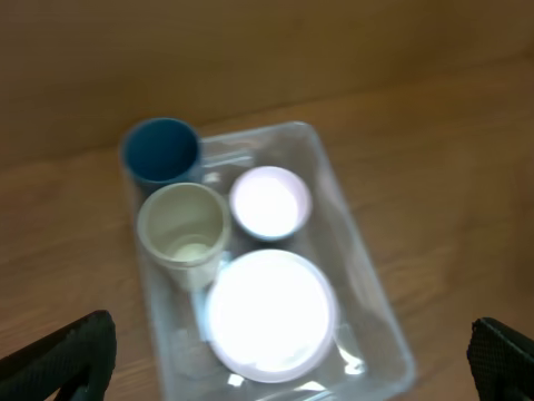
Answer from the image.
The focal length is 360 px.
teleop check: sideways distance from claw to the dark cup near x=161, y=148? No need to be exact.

Left: 18 cm.

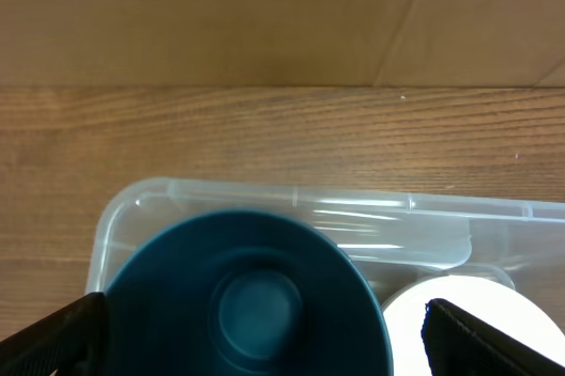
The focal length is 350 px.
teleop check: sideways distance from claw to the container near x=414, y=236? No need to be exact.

Right: 7 cm.

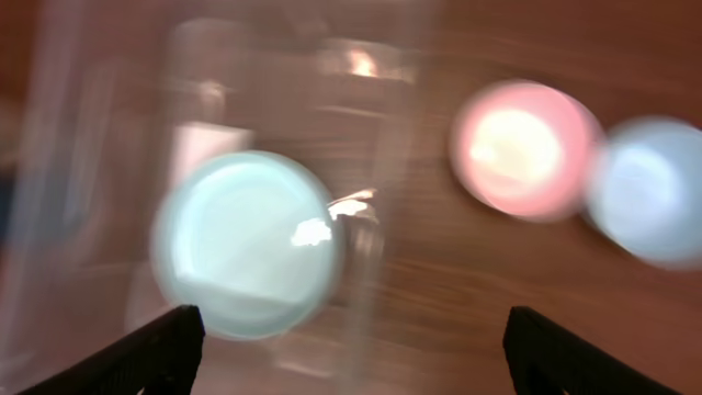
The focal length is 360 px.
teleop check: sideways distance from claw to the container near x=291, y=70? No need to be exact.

Left: 6 cm.

